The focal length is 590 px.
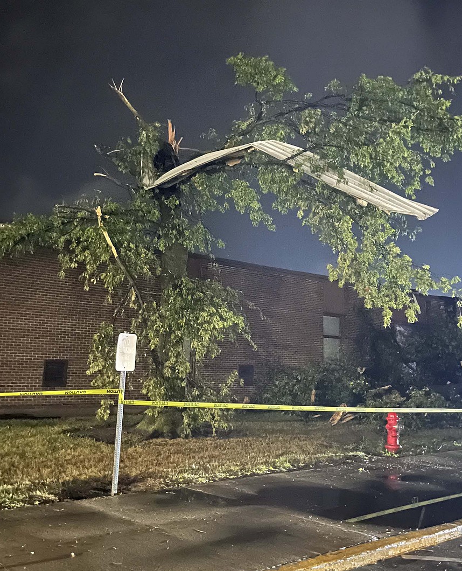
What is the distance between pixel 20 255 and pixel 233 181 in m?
6.27

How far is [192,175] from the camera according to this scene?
12.1m

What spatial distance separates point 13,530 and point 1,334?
33.8ft

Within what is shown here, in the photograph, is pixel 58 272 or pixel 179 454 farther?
pixel 58 272

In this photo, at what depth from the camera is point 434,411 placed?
11033 mm

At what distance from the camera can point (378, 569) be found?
5.22 meters

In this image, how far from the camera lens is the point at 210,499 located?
7025mm

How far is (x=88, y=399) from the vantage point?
1632 centimetres

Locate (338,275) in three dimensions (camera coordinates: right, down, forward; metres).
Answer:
(2.29, -0.21, 12.61)

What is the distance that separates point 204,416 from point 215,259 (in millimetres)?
7368

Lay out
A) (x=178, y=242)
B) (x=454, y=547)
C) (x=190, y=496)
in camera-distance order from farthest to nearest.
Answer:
(x=178, y=242) → (x=190, y=496) → (x=454, y=547)

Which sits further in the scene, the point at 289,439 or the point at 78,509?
the point at 289,439

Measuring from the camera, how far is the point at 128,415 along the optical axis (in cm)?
1476

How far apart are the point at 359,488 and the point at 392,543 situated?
2384 millimetres

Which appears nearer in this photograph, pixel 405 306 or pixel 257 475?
pixel 257 475

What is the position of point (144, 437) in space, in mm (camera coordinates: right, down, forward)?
(-1703, 2996, 11470)

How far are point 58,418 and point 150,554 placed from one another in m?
9.99

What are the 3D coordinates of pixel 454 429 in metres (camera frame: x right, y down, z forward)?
(5.95, 3.84, 15.69)

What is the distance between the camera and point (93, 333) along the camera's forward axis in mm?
16691

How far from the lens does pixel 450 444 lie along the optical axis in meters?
13.1

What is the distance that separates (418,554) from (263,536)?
5.06 feet

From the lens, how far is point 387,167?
435 inches

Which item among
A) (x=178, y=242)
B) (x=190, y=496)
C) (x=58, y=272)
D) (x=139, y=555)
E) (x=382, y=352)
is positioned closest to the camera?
(x=139, y=555)
